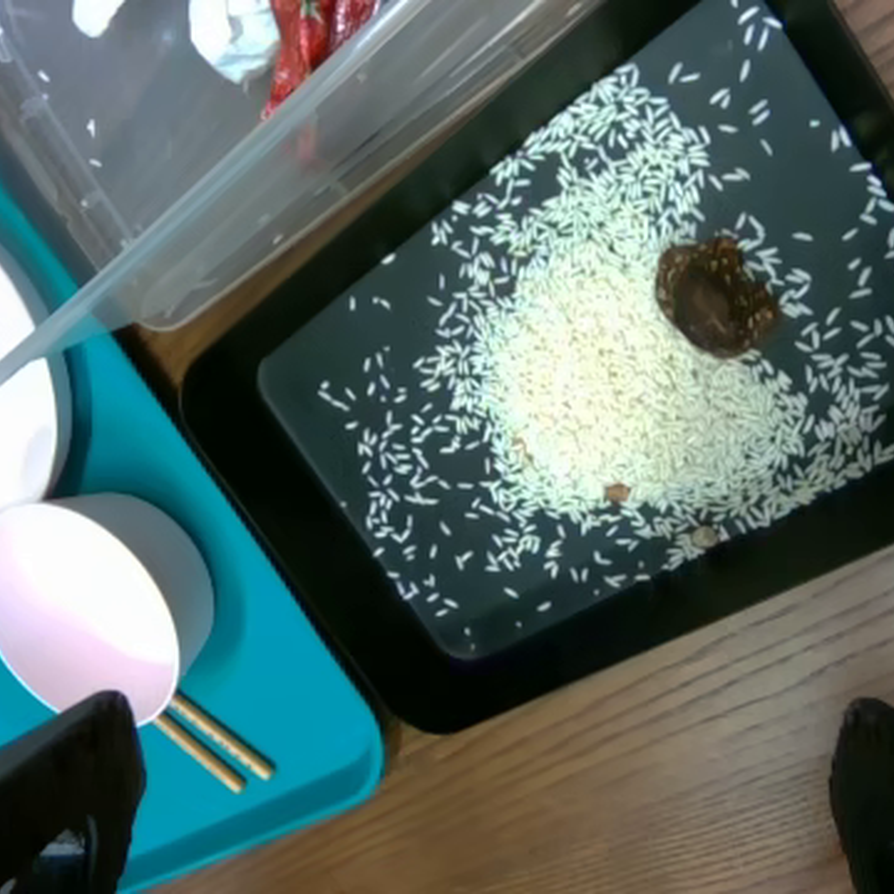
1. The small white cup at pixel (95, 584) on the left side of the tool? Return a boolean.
True
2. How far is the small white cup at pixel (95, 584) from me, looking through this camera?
That's 417 millimetres.
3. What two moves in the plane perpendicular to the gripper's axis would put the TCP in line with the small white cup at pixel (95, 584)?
You'd move 203 millimetres left and 169 millimetres down.
